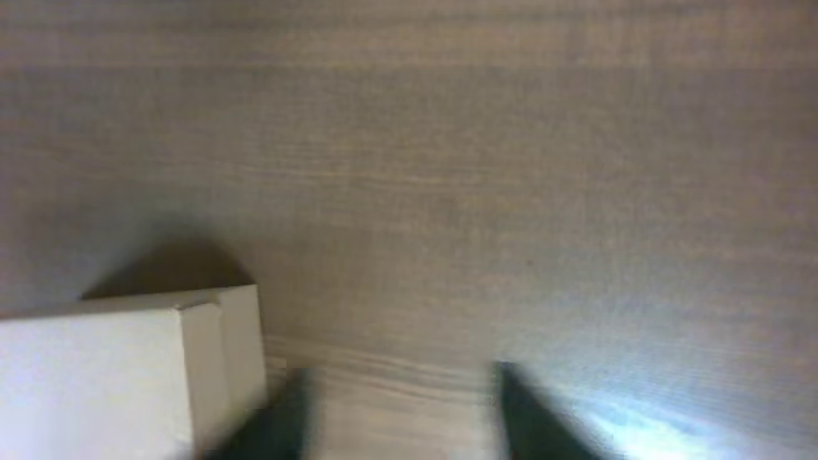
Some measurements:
<question>does the container at [116, 383] fall within 20 inches of gripper tips</question>
<answer>Yes</answer>
